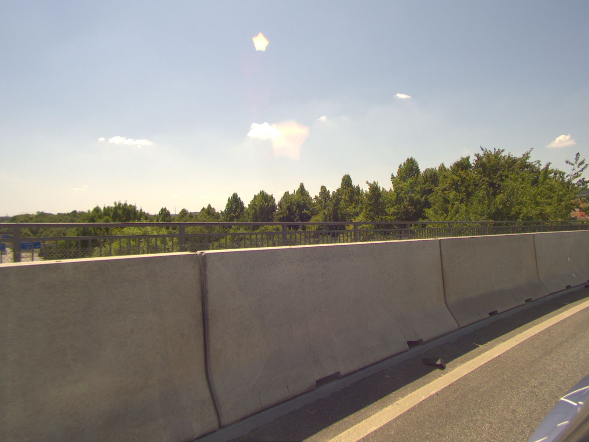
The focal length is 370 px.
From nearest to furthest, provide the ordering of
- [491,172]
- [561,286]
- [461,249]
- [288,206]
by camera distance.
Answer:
[461,249] → [561,286] → [491,172] → [288,206]

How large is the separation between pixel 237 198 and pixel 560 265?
241ft

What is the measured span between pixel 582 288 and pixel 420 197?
103ft

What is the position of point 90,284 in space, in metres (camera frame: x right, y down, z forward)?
(-13.18, 3.95, 23.04)

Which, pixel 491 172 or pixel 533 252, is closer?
pixel 533 252

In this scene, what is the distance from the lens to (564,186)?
19694 millimetres

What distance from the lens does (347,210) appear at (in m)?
46.9

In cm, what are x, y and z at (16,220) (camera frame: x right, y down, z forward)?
(-329, 0, 418)

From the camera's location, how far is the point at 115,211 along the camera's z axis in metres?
45.0

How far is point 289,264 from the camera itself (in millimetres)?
42086

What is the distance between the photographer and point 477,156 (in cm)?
3042

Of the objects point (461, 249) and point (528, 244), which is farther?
point (528, 244)

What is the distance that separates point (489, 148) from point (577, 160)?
9825 mm

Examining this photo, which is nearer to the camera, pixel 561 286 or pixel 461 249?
pixel 461 249

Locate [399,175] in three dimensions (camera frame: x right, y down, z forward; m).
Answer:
(12.39, -5.13, 43.76)

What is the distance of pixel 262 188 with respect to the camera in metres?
71.7

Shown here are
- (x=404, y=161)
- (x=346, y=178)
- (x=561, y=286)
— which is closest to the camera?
(x=561, y=286)

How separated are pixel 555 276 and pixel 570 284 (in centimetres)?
57

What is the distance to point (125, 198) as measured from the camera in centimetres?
4599

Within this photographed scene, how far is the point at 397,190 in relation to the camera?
39.9 meters

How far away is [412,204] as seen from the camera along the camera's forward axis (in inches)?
1520

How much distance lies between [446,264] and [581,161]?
69.3ft

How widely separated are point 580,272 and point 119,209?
46.7m
